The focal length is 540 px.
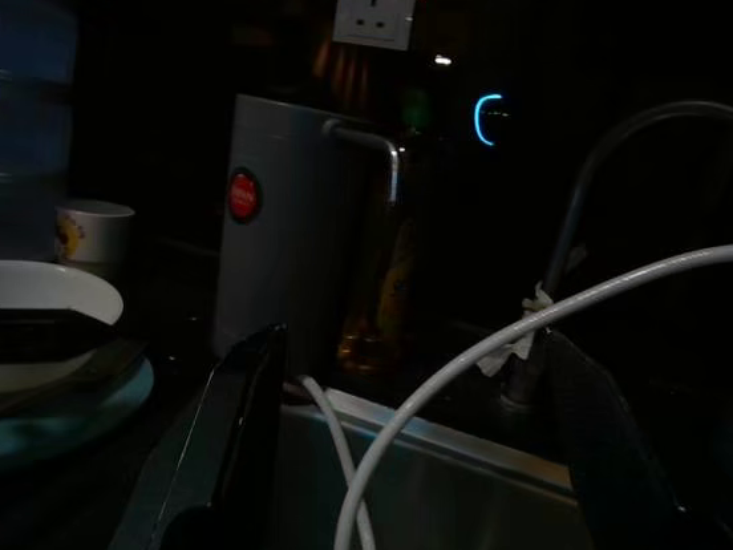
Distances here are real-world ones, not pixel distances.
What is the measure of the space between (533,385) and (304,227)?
243 millimetres

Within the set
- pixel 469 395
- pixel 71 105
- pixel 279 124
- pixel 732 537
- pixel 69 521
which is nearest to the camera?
pixel 732 537

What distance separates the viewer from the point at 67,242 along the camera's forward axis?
58.6 cm

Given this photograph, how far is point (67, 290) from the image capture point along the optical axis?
17.49 inches

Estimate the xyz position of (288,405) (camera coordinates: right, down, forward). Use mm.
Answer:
(-70, 118, 492)

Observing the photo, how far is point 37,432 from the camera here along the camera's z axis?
0.340 metres

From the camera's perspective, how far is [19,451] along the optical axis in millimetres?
322

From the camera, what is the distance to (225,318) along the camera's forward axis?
0.484 meters

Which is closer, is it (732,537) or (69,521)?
(732,537)

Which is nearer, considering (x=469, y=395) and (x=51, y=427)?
(x=51, y=427)

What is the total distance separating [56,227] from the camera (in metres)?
0.593

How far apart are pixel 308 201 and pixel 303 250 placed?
4.2 centimetres

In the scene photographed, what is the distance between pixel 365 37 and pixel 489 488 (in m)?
0.433

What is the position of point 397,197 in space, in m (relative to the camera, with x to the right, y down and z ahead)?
(0.020, -0.050, 0.340)

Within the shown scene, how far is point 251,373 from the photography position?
8.7cm

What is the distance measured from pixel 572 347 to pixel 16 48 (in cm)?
61.3

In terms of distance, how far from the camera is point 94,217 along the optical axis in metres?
0.584

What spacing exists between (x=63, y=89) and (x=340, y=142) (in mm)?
356

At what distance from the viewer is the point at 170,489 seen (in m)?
0.068

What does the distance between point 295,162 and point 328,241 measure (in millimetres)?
73

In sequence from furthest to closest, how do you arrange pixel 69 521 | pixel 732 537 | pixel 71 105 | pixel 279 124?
pixel 71 105, pixel 279 124, pixel 69 521, pixel 732 537

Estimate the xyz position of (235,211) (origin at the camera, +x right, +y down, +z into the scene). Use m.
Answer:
(-0.109, -0.053, 0.450)

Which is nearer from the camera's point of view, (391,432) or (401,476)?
(391,432)
